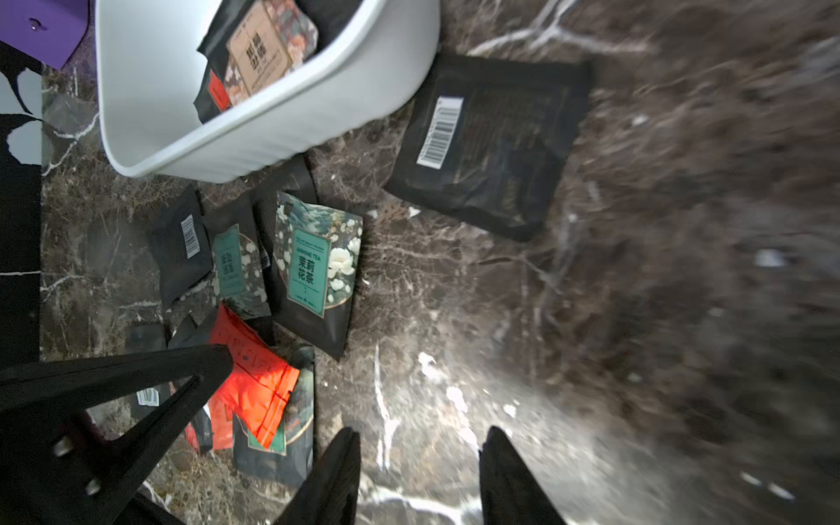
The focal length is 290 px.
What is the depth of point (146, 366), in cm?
13.0
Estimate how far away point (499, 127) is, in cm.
14.8
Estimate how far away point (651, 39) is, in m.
0.124
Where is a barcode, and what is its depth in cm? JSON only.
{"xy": [447, 110], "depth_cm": 16.1}
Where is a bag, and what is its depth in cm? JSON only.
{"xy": [491, 132], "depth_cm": 15.0}
